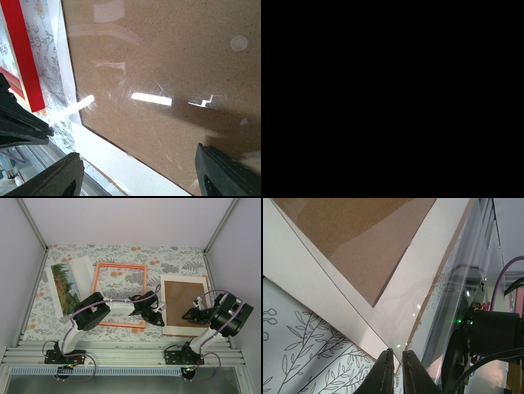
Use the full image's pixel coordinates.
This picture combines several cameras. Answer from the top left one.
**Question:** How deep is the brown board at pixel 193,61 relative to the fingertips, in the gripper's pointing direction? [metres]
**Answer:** 0.008 metres.

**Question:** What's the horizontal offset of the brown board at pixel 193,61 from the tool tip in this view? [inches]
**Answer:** Right by 0.9 inches.

